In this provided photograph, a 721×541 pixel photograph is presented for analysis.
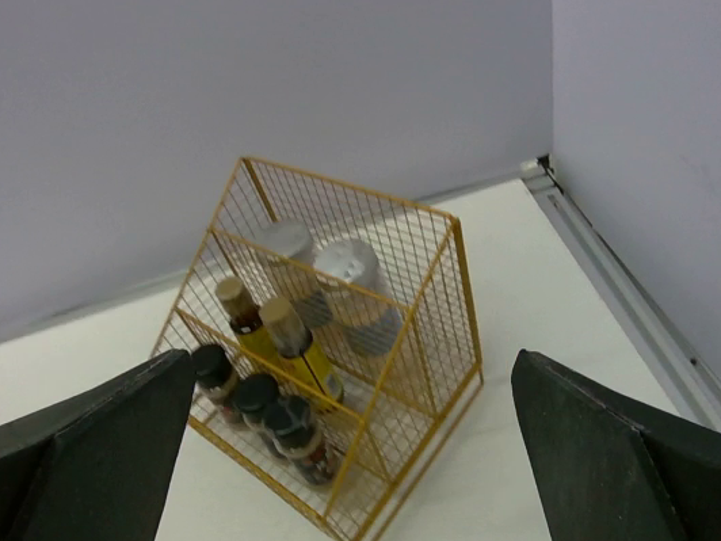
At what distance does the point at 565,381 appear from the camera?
11.2 cm

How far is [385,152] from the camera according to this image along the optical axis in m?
0.749

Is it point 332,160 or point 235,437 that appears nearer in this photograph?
point 235,437

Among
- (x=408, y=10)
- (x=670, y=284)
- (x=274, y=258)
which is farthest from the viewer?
(x=408, y=10)

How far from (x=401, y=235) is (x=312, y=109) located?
0.696ft

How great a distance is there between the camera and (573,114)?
0.671m

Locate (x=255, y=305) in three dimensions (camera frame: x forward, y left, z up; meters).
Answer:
(0.510, 0.101, -0.034)

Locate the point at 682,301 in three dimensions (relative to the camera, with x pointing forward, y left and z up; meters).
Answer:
(0.552, -0.332, -0.032)

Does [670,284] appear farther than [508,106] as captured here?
No

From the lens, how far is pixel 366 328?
492 millimetres

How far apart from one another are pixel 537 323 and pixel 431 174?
0.292 metres

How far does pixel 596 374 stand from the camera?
1.767 ft

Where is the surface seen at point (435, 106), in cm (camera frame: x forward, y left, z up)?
(70.7, -9.8, 21.5)

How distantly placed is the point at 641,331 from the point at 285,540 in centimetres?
42.6

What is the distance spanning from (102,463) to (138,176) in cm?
68.0

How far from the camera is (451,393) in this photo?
0.558 meters

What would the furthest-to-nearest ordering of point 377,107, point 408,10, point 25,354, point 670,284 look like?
point 25,354, point 377,107, point 408,10, point 670,284

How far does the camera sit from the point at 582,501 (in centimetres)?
10.2

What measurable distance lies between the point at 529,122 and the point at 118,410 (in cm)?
74.1

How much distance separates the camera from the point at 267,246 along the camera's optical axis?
511mm

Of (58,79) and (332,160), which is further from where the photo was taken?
(332,160)

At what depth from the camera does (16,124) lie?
0.625 m

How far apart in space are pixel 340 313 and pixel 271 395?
96 mm
